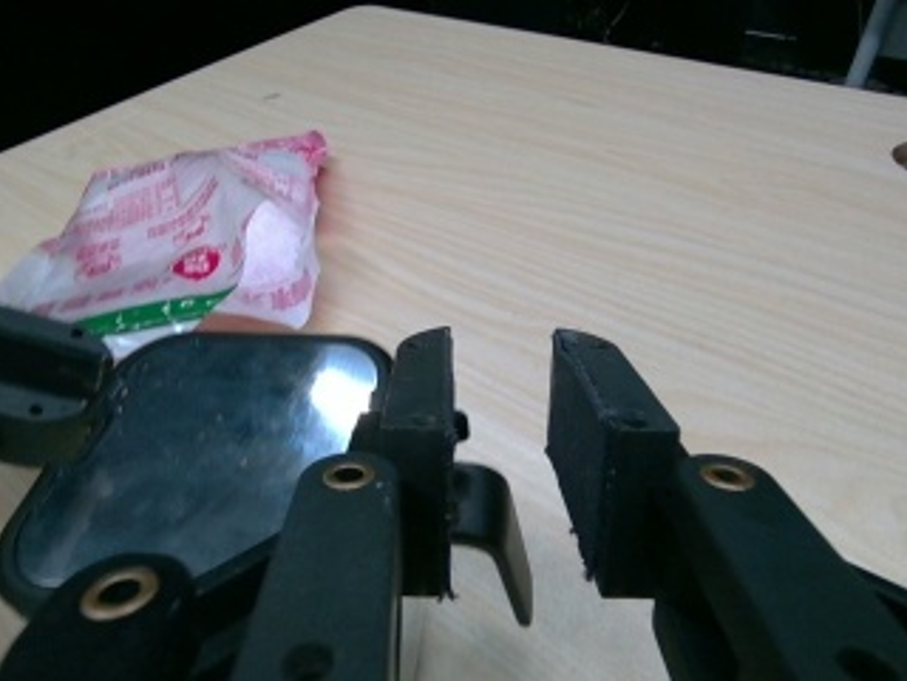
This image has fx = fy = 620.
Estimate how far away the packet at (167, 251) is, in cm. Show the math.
Actual size ≈ 13.4 cm
Edges: (4, 278), (312, 228)
Apparent size = sqrt((312 - 4)^2 + (278 - 228)^2) = 312 px
Distance = focal length * actual size / apparent size = 620 * 13.4 / 312 = 26.6 cm
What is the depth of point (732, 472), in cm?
7.1
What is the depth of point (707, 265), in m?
0.302
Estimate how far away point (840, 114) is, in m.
0.407
